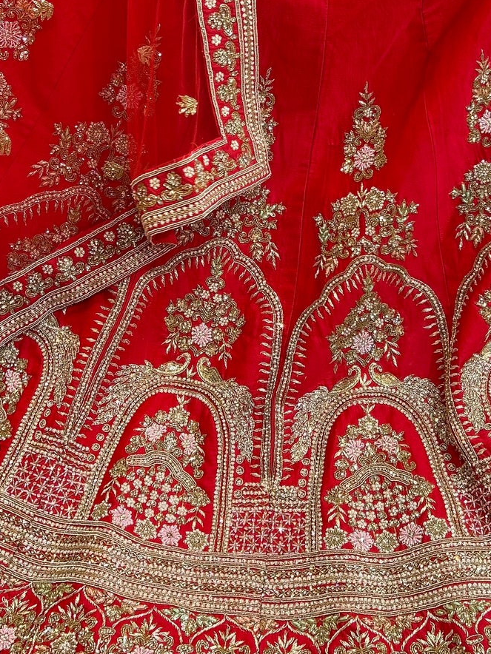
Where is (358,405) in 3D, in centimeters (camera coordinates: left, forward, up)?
(-15, 130, -10)

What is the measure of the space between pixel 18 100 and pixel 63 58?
0.09 metres

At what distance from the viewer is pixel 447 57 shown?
1.27 metres

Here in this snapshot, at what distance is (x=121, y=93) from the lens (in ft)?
4.22

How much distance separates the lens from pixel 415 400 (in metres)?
1.30

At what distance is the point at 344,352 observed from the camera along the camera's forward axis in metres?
1.32

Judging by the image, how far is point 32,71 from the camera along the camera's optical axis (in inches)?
50.8

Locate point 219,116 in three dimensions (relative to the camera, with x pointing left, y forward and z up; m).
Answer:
(0.03, 1.20, 0.27)

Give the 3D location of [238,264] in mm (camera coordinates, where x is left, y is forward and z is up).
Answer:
(10, 1313, 88)

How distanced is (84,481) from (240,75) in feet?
1.83

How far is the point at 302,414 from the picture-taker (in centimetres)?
130

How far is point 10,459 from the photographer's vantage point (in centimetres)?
126

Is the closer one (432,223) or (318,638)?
(318,638)

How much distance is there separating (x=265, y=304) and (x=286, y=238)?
10cm

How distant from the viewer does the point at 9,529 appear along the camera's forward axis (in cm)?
121

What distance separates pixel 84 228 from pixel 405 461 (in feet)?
1.76

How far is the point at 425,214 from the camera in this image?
131 cm

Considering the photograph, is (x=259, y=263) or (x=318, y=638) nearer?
(x=318, y=638)

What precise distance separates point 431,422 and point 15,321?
0.58 meters

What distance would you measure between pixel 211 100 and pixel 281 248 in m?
0.24
